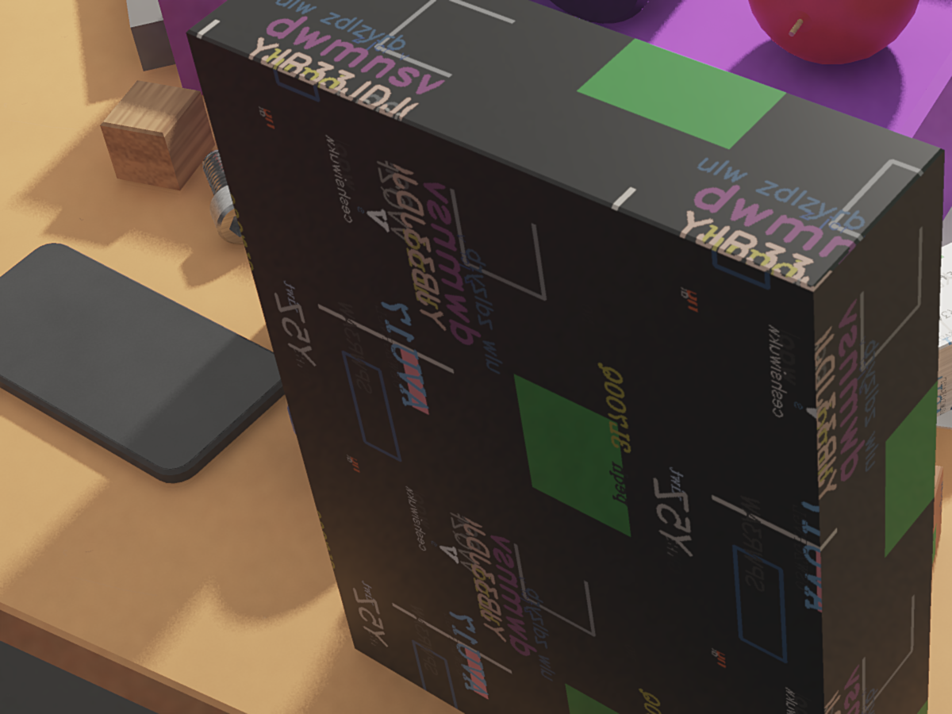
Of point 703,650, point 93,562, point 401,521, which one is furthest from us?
point 93,562

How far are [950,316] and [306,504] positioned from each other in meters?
0.26

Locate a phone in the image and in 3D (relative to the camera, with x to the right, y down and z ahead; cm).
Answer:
[128, 363], at (-14.9, 0.3, 91.5)

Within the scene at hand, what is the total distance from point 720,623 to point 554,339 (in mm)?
102

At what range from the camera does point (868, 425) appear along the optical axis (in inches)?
21.73

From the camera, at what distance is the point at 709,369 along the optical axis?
54.0 cm

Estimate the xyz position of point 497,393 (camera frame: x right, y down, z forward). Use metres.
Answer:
(0.006, 0.010, 0.615)

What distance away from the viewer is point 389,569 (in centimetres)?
73.5

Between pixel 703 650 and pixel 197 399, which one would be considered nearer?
pixel 703 650

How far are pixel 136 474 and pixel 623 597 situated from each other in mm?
301

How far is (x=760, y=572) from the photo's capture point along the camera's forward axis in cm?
58.4

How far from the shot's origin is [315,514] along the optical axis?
850mm

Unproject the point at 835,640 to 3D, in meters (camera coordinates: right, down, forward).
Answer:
(0.100, 0.079, 0.593)

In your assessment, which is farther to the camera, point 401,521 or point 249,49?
point 401,521

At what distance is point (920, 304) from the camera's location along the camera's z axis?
54.9 centimetres

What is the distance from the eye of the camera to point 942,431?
0.84 m

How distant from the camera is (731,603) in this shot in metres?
0.60

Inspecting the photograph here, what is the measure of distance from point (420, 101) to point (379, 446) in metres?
0.15
